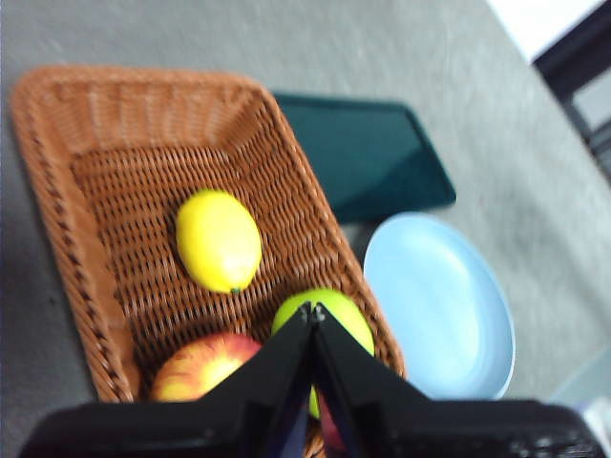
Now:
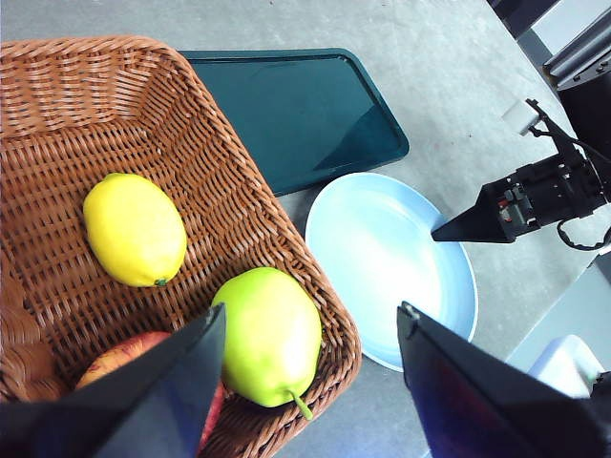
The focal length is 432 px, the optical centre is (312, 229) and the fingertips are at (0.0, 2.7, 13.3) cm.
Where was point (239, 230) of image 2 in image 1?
[302, 253]
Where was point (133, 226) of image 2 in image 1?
[221, 237]
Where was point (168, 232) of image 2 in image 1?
[248, 246]
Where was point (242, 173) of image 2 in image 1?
[313, 203]
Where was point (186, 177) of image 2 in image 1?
[259, 201]
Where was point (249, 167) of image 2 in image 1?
[319, 199]
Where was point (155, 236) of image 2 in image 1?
[238, 248]
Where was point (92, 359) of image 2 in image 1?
[167, 352]
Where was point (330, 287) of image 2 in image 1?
[381, 317]
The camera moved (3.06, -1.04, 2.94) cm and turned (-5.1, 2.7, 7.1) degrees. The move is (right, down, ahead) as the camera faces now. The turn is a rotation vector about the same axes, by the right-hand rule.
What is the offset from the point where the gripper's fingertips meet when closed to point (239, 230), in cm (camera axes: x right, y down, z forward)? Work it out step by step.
Match in image 1: (302, 253)
Lens distortion: small
Without the rotation = (302, 253) rotated by (5.1, -2.7, -7.1) degrees = (282, 217)
Disparity in x = 282 - 239 = 43 px
Pixels from centre = 282 - 312 = -30 px
Depth = (focal length * move right - pixels from centre * move ahead) / disparity = (432 * 3.06 - (-30) * 2.94) / 43 = (1321.92 - (-88.2)) / 43 = 1410.12 / 43 = 32.8 cm
Right of the camera = (x - centre x) * depth / focal length = (239 - 312) * 32.8 / 432 = -5.5 cm
Down from the camera = (y - centre y) * depth / focal length = (230 - 229) * 32.8 / 432 = 0.1 cm
From the fingertips = (right, down, depth) - fingertips = (-5.5, 0.1, 32.8) - (0.0, 2.7, 13.3) = (-5.5, -2.6, 19.5) cm
Between the fingers? no
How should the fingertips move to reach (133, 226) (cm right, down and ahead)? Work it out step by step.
Match in image 1: (221, 237)
Lens distortion: small
Without the rotation = (221, 237) rotated by (5.1, -2.7, -7.1) degrees = (199, 211)
Disparity in x = 199 - 133 = 66 px
Pixels from centre = 199 - 312 = -113 px
Depth = (focal length * move right - pixels from centre * move ahead) / disparity = (432 * 3.06 - (-113) * 2.94) / 66 = (1321.92 - (-332.22)) / 66 = 1654.14 / 66 = 25.1 cm
Right of the camera = (x - centre x) * depth / focal length = (133 - 312) * 25.1 / 432 = -10.4 cm
Down from the camera = (y - centre y) * depth / focal length = (226 - 229) * 25.1 / 432 = -0.2 cm
From the fingertips = (right, down, depth) - fingertips = (-10.4, -0.2, 25.1) - (0.0, 2.7, 13.3) = (-10.4, -2.9, 11.8) cm
Between the fingers? no
